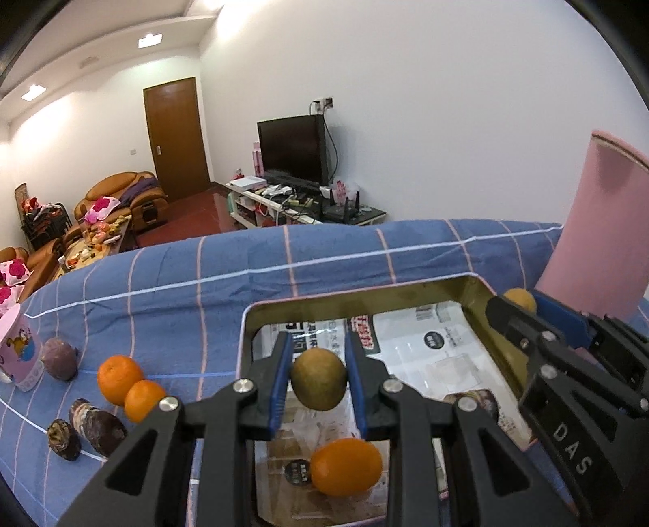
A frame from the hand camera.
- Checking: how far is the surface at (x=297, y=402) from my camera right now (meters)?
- 0.161 m
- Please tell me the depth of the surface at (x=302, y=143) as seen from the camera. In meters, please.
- 1.417 m
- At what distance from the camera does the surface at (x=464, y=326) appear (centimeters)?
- 20.2 cm
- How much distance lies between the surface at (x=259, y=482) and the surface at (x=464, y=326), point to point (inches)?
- 8.4 in
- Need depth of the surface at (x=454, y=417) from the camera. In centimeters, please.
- 6.1 cm
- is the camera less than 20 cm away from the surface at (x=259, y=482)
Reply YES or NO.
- YES
